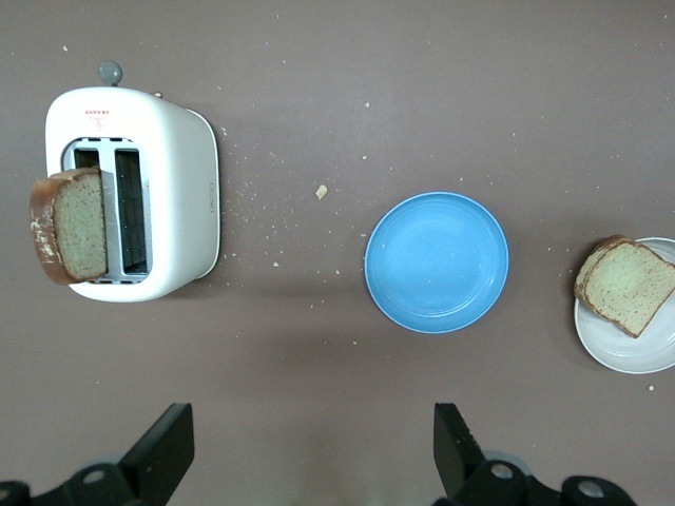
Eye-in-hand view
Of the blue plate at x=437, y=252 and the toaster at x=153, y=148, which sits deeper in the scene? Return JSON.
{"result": "blue plate"}
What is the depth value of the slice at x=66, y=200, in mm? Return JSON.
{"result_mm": 362}
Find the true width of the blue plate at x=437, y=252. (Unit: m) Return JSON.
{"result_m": 0.197}
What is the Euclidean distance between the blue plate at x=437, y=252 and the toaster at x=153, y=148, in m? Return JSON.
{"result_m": 0.379}
